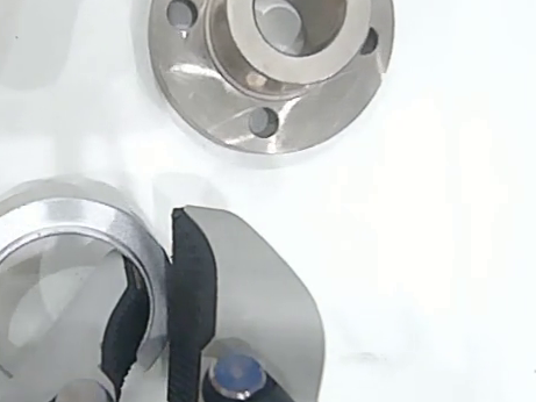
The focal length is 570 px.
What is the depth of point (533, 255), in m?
0.149
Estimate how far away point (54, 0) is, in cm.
13.4
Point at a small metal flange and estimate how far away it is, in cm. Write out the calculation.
Position in the image: (271, 6)
Edge pixels: (149, 23), (392, 23)
Size in the image = 392 - 149 = 243 px
Real size: about 5.9 cm
Depth = focal length * real size / size in the image = 570 * 5.9 / 243 = 13.8 cm
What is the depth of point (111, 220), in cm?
11.6
